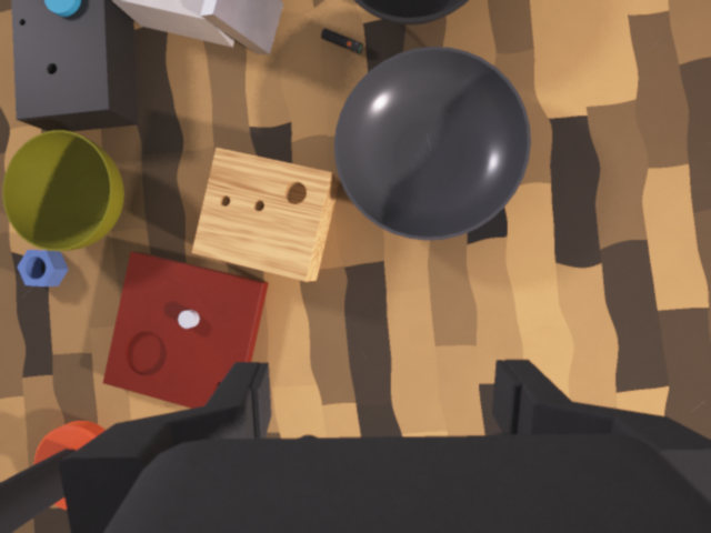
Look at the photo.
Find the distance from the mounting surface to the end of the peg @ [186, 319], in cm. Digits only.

1.0

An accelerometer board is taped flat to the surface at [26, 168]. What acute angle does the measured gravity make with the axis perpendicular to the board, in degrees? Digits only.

76

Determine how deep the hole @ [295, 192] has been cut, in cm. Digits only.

1.7

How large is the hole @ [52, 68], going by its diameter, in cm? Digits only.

1.1

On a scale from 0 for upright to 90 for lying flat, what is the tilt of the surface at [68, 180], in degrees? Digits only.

55

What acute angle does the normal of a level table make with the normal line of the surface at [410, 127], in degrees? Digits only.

2

